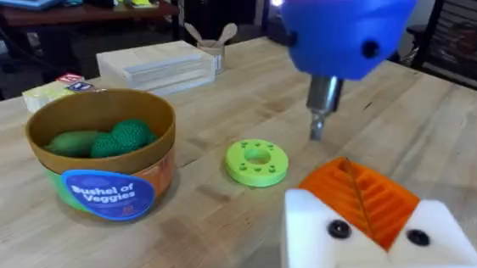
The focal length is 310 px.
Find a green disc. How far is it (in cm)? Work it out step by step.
Position in the image: (255, 159)
Opposite edges: (225, 162), (288, 162)
Apparent size = 288 − 225 = 63 px
Physical size ≈ 8.7 cm
Depth = focal length × physical size ÷ apparent size = 310 × 8.7 ÷ 63 = 42.8 cm
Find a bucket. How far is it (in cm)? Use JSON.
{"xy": [112, 187], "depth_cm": 29.5}
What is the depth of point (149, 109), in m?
0.38
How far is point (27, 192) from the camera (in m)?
0.36
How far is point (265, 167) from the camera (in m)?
0.42
